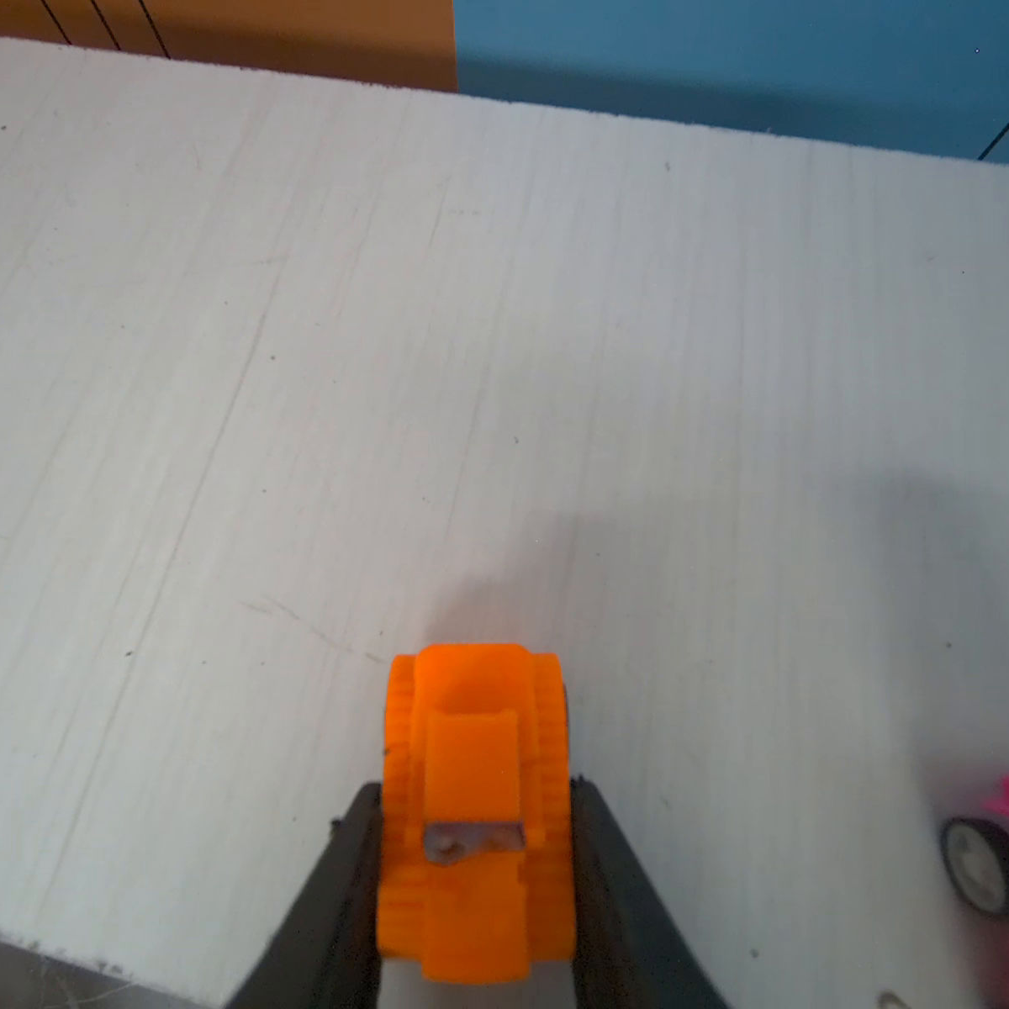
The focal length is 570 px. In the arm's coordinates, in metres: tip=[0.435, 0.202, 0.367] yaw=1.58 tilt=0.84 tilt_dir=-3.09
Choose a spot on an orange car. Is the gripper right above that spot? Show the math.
Orange car: at (467, 726)
Spot straight below the gripper: (470, 811)
Offset right in the picture ≈ 0.001 m
Offset up in the picture ≈ 0.012 m
Picture right, in the arm's axes = (cos(yaw), sin(yaw)) = (cos(1.58), sin(1.58)) = (-0.009, 1.000)
Picture up, in the arm's axes = (-sin(yaw), cos(yaw)) = (-1.000, -0.009)
Move = offset right * picture right + offset up * picture up = 0.001 * (-0.009, 1.000) + 0.012 * (-1.000, -0.009) = (-0.012, 0.001) m
Goal = tip + move = (0.435, 0.202) + (-0.012, 0.001) = (0.423, 0.203) m
Distance to move = sqrt((-0.012)^2 + 0.001^2) = 0.012 m
Lined up (within 0.02 m)? 0.012 < 0.02, so yes
